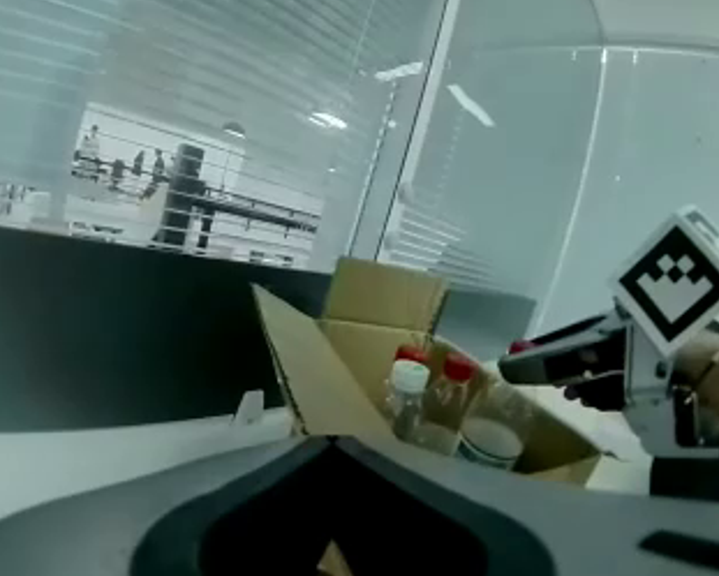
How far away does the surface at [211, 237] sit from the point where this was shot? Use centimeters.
45.5 cm
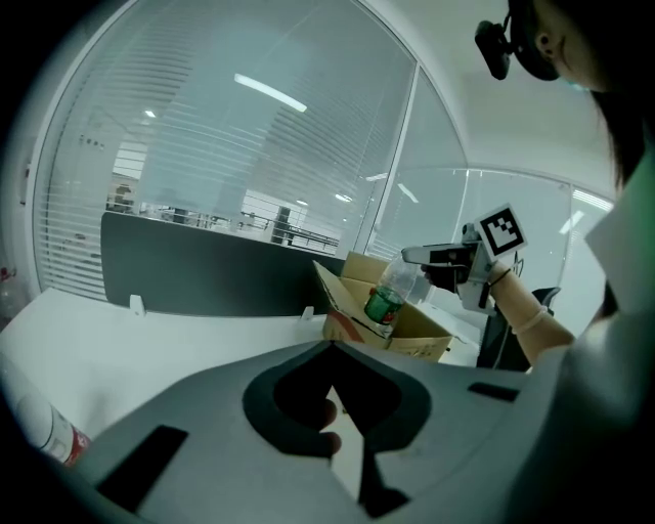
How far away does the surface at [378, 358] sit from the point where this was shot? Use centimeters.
7.5 cm
